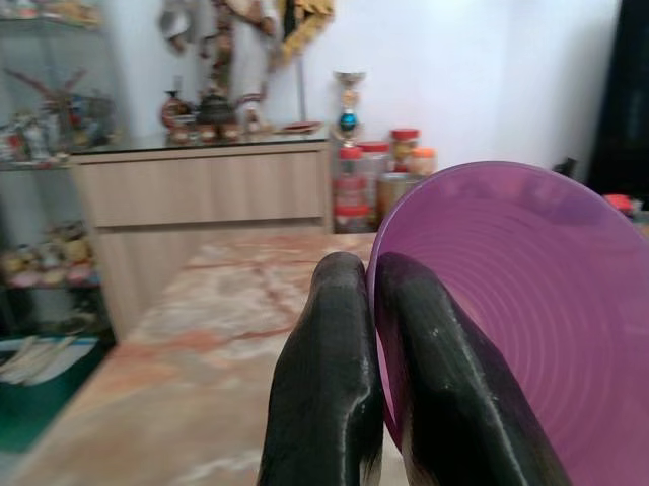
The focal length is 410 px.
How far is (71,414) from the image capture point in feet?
1.179

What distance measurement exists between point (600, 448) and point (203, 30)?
1156mm

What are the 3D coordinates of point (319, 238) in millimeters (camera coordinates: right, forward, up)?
(-5, 768, 1)

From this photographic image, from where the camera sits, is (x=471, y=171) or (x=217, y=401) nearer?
(x=471, y=171)

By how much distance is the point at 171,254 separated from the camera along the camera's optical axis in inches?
36.94

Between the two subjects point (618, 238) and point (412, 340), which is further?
point (618, 238)

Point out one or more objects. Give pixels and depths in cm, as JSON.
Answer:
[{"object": "purple plate", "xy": [507, 305], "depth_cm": 14.1}]

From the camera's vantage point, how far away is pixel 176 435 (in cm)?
33.0

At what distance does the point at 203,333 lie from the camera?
471 millimetres

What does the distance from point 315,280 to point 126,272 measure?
99.1 centimetres

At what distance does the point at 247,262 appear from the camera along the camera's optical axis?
674 mm

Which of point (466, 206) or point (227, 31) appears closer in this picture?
point (466, 206)

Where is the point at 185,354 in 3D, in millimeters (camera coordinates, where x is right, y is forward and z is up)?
(-146, 435, -124)

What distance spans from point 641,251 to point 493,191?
0.042 metres

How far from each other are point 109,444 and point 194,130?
723 mm

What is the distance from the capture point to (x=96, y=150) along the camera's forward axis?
880 millimetres

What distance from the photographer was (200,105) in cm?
93.2

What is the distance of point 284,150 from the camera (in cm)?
85.0
